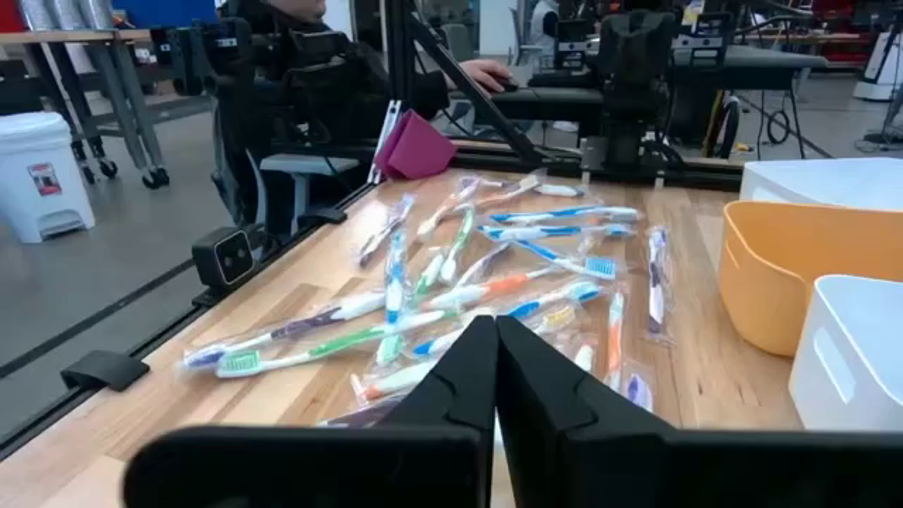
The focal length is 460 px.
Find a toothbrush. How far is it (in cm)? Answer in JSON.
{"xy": [356, 305], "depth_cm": 40.5}
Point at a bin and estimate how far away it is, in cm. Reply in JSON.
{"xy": [792, 244], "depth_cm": 42.4}
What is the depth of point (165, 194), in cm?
294.8
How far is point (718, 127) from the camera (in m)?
1.389
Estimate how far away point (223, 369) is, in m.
0.334
